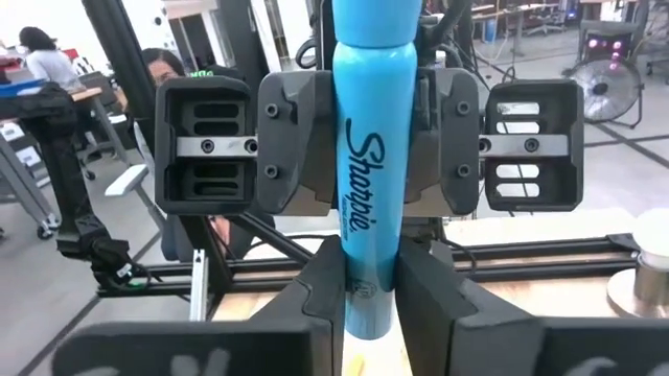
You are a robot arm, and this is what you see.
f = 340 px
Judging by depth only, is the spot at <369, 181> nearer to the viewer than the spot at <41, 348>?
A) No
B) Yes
B
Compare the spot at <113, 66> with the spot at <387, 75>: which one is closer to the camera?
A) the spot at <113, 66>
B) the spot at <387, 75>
B
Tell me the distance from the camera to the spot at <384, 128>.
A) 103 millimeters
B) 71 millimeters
B
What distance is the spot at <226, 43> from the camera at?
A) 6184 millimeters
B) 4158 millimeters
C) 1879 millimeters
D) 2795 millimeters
B
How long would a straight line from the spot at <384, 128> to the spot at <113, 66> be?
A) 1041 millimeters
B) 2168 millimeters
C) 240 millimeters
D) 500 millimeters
D
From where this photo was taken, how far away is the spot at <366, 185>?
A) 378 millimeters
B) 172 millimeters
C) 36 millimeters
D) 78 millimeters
D
